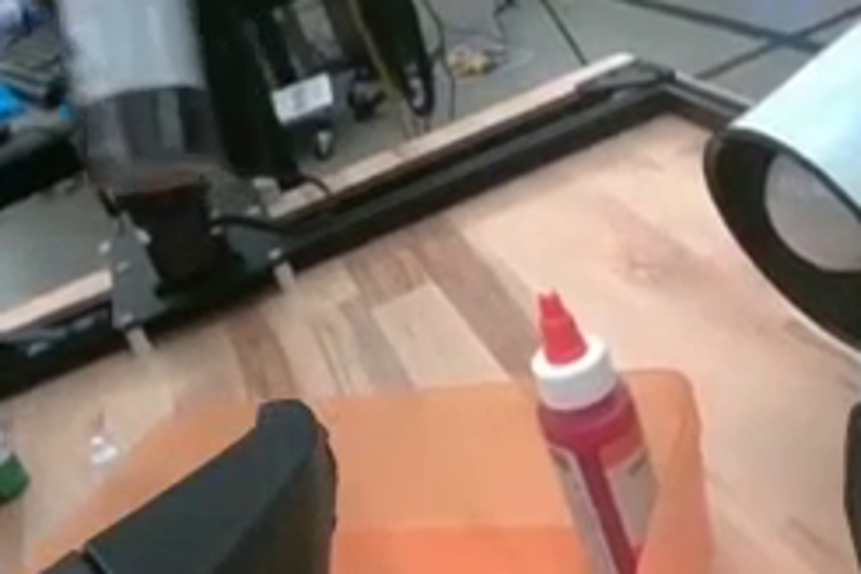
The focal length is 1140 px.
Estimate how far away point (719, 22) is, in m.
3.659
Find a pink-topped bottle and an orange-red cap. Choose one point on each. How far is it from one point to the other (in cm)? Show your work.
Pink-topped bottle: pixel (593, 425), depth ~ 39.2 cm
Orange-red cap: pixel (561, 330), depth ~ 39.0 cm
Offset in the image plane ~ 3.5 cm
Depth offset = 39.2 - 39.0 = 0.2 cm
Total distance = sqrt(offset in the image plane**2 + depth offset**2) = sqrt(3.5**2 + 0.2**2) = 3.5 cm
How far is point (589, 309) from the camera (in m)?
0.624
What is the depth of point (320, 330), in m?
0.710
